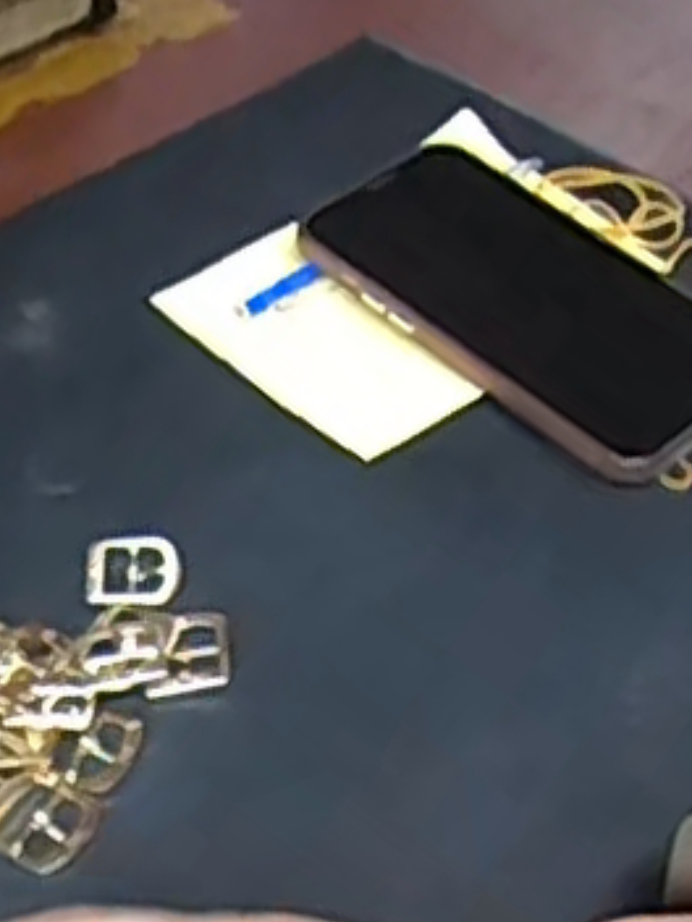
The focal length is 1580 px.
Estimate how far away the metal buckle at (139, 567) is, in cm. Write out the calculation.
Edges: (84, 571), (183, 571)
Real span ≈ 2.9 cm
Apparent span = 183 − 84 = 99 px
Depth = focal length × real span / apparent span = 1580 × 2.9 / 99 = 46.3 cm
